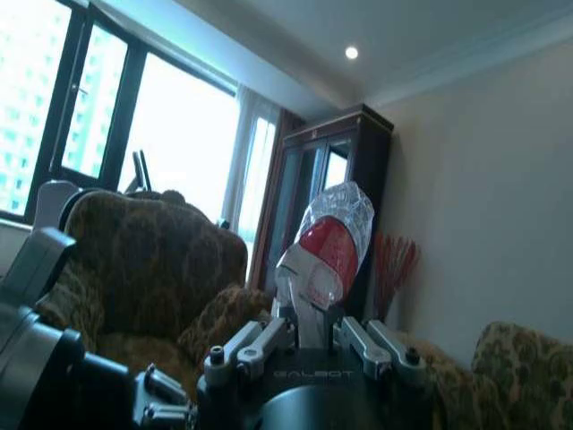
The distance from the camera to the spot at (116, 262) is 60.9 inches.
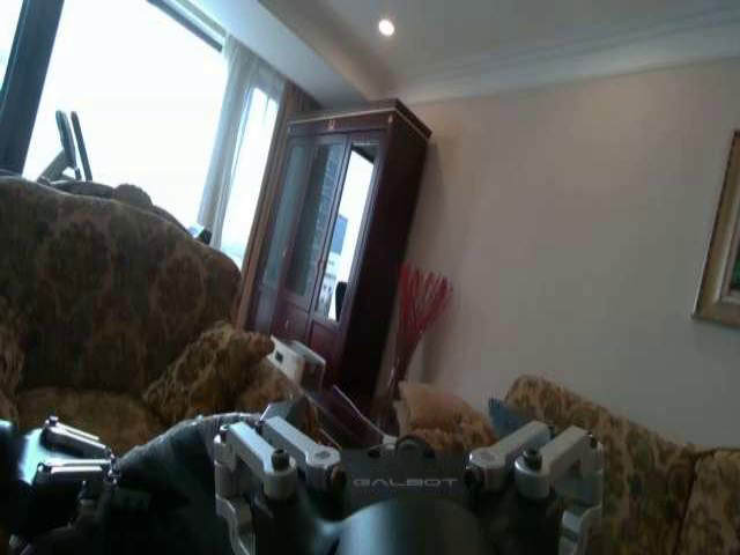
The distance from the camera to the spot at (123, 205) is 62.6 inches.
